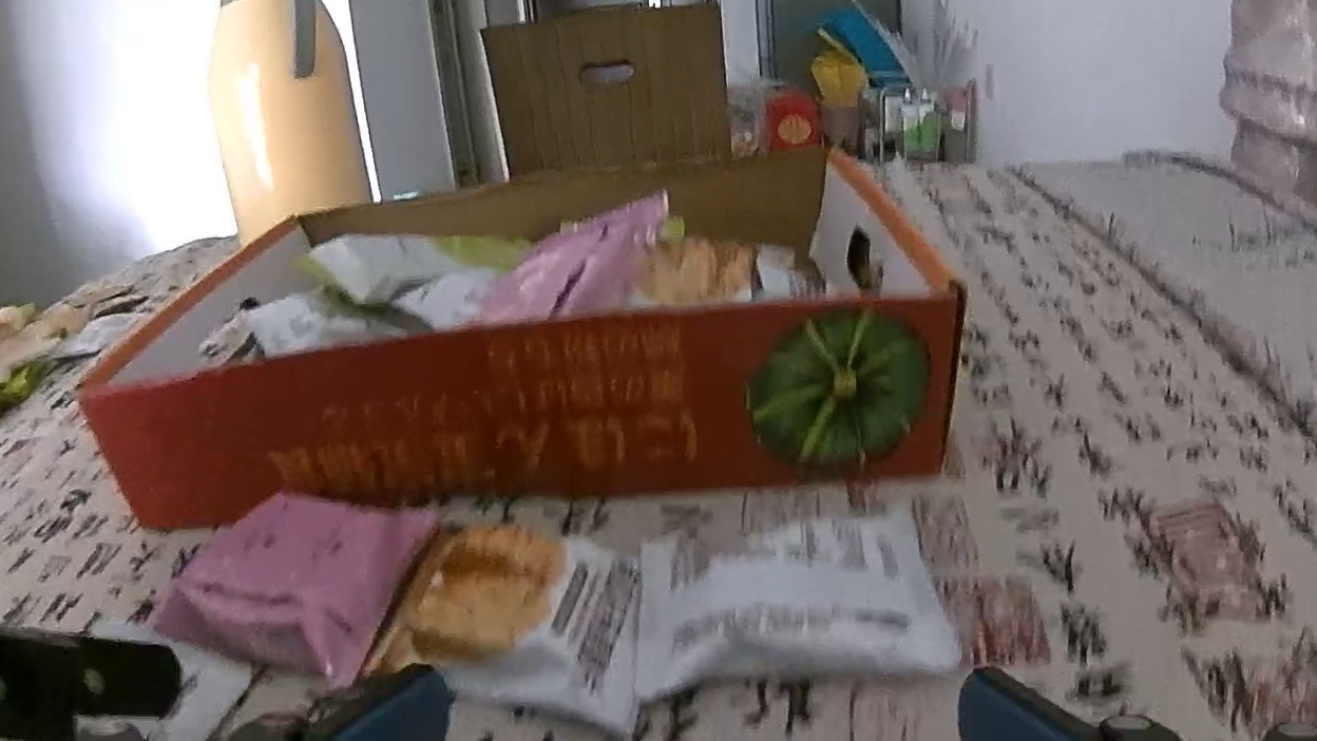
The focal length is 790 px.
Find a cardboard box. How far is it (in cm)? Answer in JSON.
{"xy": [618, 404], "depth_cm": 24.1}
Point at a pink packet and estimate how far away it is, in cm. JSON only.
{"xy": [296, 585], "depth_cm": 20.3}
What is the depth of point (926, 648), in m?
0.189
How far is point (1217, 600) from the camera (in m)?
0.200
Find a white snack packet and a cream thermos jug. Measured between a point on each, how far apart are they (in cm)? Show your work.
White snack packet: pixel (806, 600), depth ≈ 19.6 cm
Cream thermos jug: pixel (284, 113), depth ≈ 54.9 cm
Gap in the image plane ≈ 52.4 cm
Depth gap = 54.9 − 19.6 = 35.3 cm
Total distance = √(gap in the image plane² + depth gap²) = √(52.4² + 35.3²) = 63.2 cm
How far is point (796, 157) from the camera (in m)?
0.404
